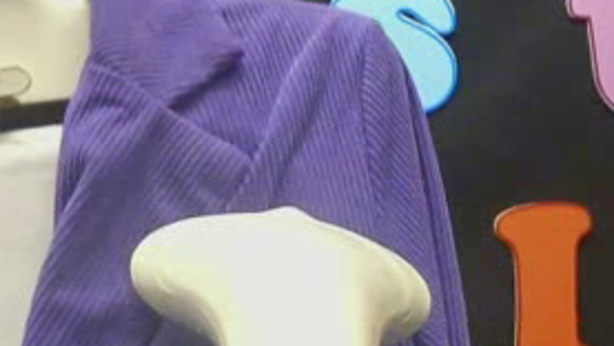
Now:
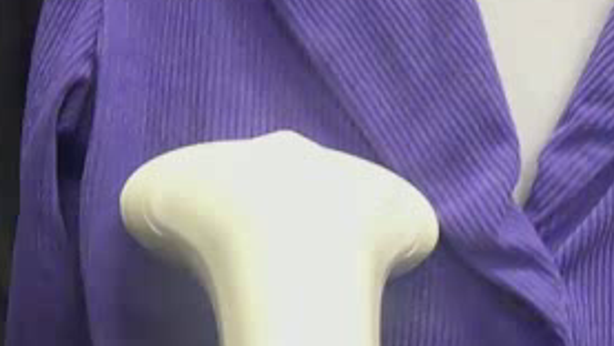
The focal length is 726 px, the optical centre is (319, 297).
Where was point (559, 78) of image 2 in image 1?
out of view
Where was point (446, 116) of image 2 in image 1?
out of view
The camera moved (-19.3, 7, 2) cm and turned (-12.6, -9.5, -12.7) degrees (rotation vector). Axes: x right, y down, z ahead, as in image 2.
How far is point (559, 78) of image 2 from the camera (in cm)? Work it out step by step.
Match in image 1: out of view, so can't triangulate
Depth by eye ≈ 29.0 cm
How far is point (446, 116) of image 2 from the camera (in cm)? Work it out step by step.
Match in image 1: out of view, so can't triangulate
Depth by eye ≈ 26.8 cm
